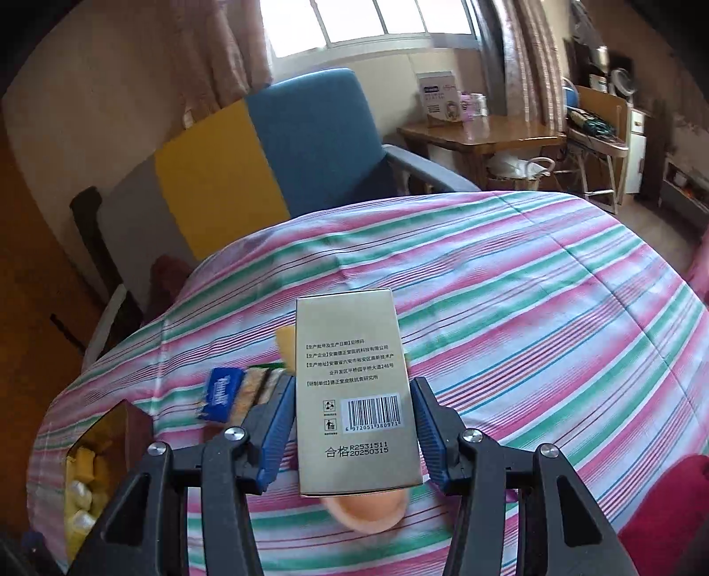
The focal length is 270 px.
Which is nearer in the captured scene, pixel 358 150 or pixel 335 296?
pixel 335 296

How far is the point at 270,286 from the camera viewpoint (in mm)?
393

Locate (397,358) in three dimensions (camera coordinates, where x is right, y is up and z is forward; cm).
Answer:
(1.9, -2.0, 11.0)

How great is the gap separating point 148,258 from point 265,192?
524 millimetres

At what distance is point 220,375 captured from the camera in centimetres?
29.4

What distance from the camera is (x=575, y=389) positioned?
0.632ft

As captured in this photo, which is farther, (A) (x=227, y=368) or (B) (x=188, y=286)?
(B) (x=188, y=286)

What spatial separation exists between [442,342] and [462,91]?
48.78 inches

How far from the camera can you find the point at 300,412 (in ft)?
0.35

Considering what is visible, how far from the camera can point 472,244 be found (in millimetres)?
367

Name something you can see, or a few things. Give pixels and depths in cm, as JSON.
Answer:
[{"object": "striped bench", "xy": [531, 310], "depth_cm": 27.0}, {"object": "gold carton", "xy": [354, 399], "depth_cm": 10.5}]

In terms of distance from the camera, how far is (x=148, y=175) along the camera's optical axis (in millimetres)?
670

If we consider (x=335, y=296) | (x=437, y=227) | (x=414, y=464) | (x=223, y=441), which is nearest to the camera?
(x=223, y=441)

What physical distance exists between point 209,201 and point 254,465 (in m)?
0.92

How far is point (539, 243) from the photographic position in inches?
13.24

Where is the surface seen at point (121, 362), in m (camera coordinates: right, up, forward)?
(-0.494, -0.112, 0.418)

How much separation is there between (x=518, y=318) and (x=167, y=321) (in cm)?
56.2

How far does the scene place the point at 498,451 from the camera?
0.208ft
